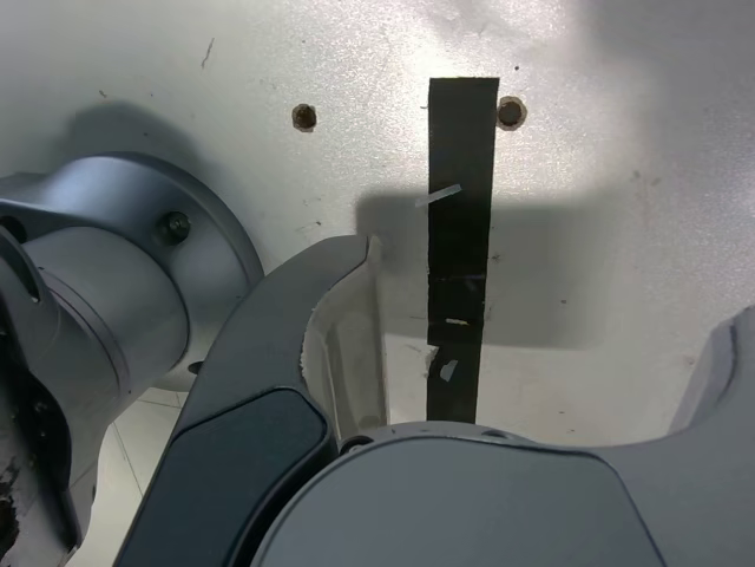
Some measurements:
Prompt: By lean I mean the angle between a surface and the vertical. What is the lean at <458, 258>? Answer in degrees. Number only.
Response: 90

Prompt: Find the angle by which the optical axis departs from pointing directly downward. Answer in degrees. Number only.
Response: 30

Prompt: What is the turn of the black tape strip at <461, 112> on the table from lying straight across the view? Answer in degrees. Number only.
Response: 87

